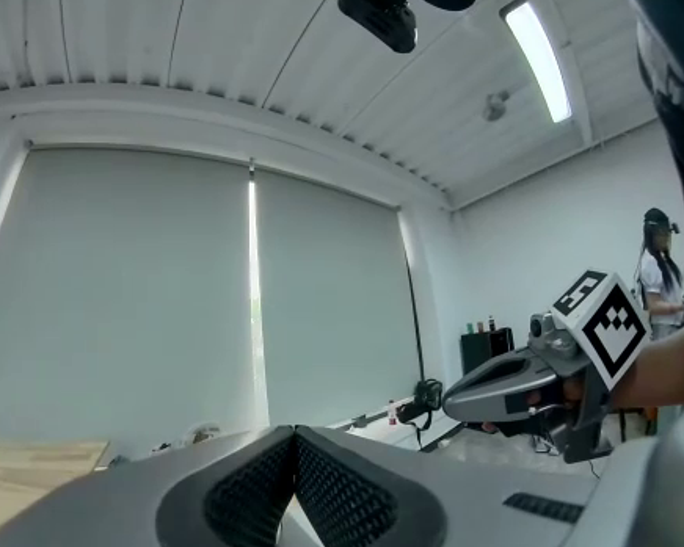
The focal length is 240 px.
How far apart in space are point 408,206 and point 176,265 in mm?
2415

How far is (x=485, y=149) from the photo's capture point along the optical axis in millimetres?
2371

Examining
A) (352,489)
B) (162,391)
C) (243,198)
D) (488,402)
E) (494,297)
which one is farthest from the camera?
(494,297)

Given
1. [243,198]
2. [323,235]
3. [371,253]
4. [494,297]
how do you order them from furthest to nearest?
[494,297] → [371,253] → [323,235] → [243,198]

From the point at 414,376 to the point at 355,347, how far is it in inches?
34.05

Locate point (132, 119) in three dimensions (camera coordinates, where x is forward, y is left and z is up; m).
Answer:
(1.117, 1.361, 1.153)

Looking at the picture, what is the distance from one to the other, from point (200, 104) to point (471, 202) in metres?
3.149

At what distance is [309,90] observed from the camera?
1626 mm

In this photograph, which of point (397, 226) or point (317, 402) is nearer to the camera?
point (317, 402)

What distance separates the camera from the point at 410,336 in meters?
2.350

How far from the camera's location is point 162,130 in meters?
1.275

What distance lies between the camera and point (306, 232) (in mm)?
1899

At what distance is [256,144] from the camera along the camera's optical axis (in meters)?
1.699

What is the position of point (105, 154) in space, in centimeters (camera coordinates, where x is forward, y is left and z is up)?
(108.0, 156.8, 92.8)

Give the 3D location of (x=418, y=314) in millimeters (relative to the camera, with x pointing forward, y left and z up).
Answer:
(2492, -817, -418)

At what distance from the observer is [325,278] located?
1.881 metres

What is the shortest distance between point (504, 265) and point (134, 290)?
351.7 cm

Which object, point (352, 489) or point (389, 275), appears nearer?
point (352, 489)

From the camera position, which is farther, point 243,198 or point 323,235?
point 323,235

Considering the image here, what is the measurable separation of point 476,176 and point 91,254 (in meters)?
3.815

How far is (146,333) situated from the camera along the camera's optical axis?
1015 millimetres

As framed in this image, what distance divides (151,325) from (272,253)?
94.2 cm

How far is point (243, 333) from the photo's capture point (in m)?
1.395
